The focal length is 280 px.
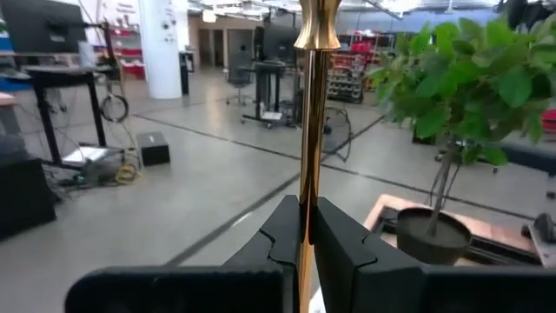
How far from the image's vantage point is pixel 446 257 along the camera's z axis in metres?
0.44

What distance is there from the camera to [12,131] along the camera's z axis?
206.0cm

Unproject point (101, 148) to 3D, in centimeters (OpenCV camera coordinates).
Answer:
(-186.0, -11.2, 289.6)

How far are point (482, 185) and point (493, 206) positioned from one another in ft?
1.58

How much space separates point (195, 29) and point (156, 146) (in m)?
4.09

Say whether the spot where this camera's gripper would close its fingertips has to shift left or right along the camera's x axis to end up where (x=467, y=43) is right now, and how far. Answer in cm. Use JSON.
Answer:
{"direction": "right", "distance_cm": 19.0}

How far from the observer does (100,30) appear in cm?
273.0

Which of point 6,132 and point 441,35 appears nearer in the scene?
point 441,35

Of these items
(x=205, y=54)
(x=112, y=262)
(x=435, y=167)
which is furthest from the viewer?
(x=205, y=54)

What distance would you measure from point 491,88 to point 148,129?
4313 mm

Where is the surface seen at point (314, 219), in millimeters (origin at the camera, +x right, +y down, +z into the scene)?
(11, 20, 94)

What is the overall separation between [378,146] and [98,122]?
11.064 feet

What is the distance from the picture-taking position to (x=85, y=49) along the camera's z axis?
254.7 centimetres

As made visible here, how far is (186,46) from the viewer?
19.564 ft

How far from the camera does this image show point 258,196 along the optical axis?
2.46m

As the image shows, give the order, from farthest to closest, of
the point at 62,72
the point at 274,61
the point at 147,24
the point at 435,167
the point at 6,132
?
the point at 147,24 > the point at 274,61 > the point at 435,167 > the point at 62,72 > the point at 6,132

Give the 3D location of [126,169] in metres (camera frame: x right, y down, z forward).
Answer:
(-1.542, 0.109, 2.800)

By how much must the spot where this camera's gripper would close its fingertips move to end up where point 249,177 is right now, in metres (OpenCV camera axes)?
(-0.315, 0.167, 2.694)

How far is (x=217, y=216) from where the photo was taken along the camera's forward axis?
2.15m

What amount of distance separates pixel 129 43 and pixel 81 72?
3.90 m

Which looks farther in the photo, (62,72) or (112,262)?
(62,72)

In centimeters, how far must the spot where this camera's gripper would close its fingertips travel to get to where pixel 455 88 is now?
30.6

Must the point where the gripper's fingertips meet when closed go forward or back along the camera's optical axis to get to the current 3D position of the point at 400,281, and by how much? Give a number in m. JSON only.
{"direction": "back", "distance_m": 0.068}

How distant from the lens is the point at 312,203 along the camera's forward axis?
98 millimetres

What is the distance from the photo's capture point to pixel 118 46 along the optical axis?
5.67 metres

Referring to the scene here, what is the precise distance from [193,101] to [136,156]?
2.91 meters

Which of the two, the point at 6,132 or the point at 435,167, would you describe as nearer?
the point at 6,132
